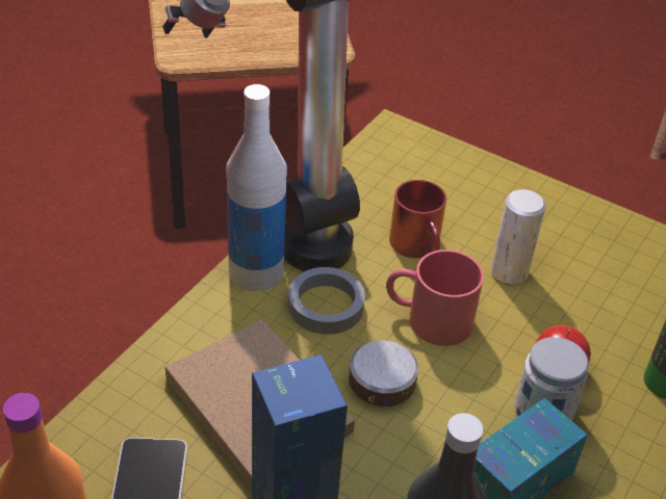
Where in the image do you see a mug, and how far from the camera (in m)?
[435,308], 1.321 m

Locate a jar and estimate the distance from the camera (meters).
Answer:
(553,376), 1.205 meters

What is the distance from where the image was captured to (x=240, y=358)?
1.298 metres

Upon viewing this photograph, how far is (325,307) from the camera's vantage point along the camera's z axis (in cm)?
140.3

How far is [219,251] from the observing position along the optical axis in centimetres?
249.3

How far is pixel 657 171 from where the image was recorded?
280.7cm

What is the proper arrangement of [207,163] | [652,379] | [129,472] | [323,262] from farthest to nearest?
[207,163], [323,262], [652,379], [129,472]

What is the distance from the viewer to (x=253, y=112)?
1.242 m

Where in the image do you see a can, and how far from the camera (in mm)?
(383, 373), 1279 mm

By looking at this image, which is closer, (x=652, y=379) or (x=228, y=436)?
(x=228, y=436)

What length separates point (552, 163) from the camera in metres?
2.806

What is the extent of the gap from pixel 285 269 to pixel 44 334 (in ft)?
3.316

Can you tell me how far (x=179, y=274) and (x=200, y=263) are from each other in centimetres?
6.0

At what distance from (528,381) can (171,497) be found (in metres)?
0.435

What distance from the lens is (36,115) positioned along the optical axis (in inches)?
111.79

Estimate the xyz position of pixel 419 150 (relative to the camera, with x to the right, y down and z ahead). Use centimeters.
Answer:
(13.8, -15.8, 166.3)

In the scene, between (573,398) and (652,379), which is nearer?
(573,398)

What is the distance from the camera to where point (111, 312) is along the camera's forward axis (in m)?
2.331

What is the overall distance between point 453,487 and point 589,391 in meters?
0.450

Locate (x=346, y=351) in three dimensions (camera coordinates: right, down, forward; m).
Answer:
(0.017, 0.132, 1.348)
